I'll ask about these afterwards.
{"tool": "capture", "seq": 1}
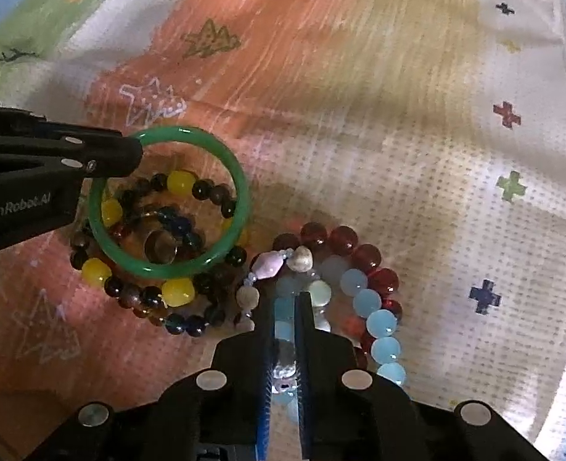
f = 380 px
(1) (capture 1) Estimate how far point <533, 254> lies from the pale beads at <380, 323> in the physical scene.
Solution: roughly 0.086 meters
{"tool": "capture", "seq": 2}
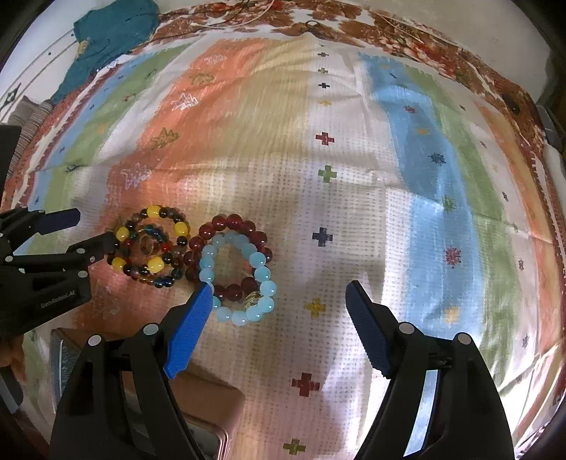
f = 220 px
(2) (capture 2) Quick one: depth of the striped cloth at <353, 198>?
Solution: roughly 0.177 meters
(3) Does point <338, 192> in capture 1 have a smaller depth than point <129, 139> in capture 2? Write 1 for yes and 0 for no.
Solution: 1
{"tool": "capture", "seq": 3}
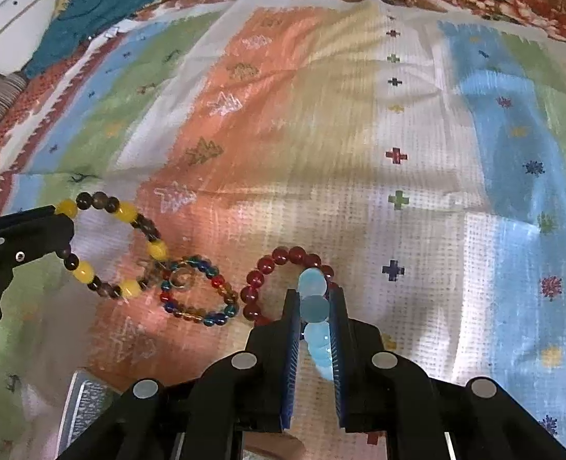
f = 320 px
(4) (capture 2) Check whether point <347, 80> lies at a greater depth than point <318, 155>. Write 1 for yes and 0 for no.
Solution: 1
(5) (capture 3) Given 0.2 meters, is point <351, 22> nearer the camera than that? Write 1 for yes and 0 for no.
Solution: 0
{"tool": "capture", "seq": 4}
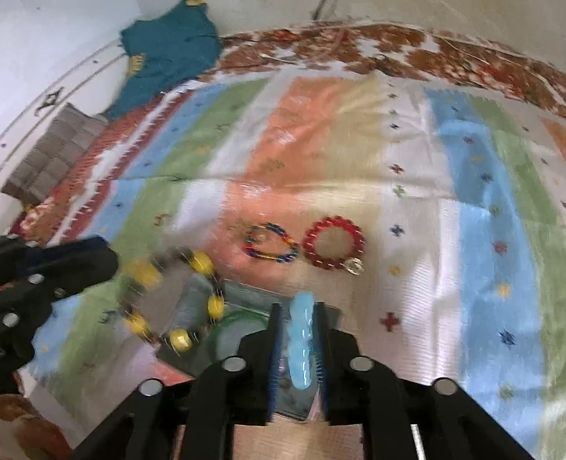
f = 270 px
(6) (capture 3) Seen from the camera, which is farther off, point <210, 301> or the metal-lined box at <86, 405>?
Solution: point <210, 301>
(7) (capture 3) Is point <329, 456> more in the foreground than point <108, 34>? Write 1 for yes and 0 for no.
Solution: 1
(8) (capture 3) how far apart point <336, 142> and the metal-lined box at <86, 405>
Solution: roughly 0.295 meters
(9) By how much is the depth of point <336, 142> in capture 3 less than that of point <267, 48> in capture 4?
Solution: 0.470 meters
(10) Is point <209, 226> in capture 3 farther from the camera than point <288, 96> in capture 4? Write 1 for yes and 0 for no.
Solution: 0
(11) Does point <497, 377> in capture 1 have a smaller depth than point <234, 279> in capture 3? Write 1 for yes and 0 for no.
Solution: 1
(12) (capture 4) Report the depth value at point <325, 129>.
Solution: roughly 0.444 meters
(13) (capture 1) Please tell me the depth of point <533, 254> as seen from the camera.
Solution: roughly 0.154 meters
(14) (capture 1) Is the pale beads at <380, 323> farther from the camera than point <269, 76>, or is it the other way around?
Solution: point <269, 76>
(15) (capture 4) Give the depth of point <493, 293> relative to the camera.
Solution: roughly 0.227 meters
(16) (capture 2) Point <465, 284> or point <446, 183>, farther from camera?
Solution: point <446, 183>
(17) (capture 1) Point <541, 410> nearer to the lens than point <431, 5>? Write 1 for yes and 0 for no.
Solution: 1
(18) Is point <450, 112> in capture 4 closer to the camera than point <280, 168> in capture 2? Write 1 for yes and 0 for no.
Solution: 0
